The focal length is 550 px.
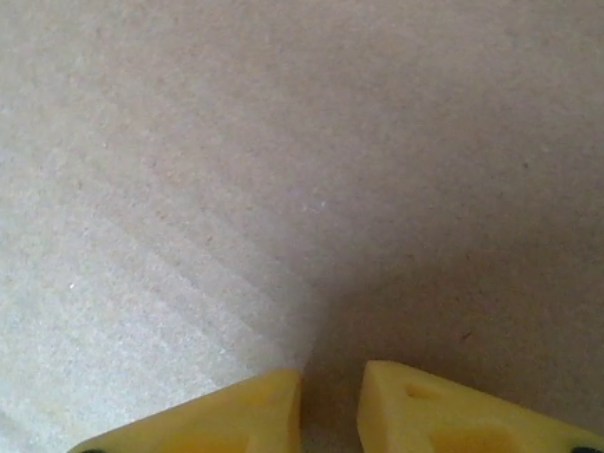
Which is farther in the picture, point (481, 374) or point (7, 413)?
point (7, 413)

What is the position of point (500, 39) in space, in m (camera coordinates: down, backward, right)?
(-0.030, -0.084, 0.032)

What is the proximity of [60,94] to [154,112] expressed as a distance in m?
0.02

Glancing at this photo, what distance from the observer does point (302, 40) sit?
93 mm

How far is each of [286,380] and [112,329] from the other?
0.137 ft

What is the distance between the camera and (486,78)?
8.5 centimetres

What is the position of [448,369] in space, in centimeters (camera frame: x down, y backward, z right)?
(2.3, -9.0, 2.4)

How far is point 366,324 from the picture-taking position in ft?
0.31

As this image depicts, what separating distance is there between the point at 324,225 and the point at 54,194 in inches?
2.18

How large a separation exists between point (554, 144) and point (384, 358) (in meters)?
0.04

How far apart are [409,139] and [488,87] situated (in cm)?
1.5

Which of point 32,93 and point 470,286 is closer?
point 470,286

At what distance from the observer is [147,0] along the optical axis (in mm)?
101

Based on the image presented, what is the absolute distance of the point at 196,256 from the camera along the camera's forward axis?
102 millimetres

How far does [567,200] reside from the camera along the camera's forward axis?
83 millimetres

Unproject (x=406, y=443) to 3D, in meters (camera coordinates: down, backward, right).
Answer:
(0.026, -0.066, 0.013)

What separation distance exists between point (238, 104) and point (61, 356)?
2.43 inches

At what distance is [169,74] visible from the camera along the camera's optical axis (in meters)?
0.10

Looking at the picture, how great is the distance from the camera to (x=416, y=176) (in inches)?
3.52

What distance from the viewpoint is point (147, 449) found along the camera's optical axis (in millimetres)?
68
